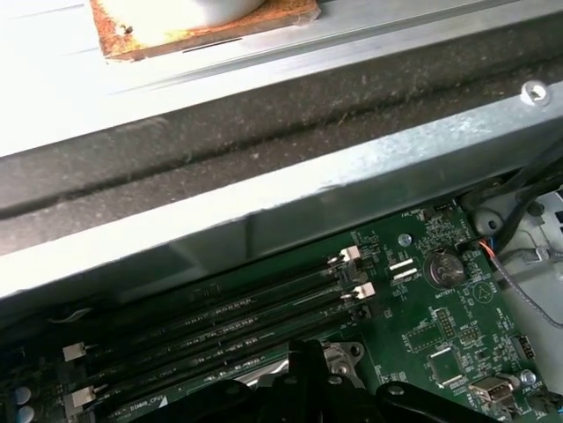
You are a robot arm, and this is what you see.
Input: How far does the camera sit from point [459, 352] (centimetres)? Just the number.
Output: 19.4
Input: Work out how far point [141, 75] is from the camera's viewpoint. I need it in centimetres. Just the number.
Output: 23.9
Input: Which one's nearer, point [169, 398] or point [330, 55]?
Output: point [169, 398]
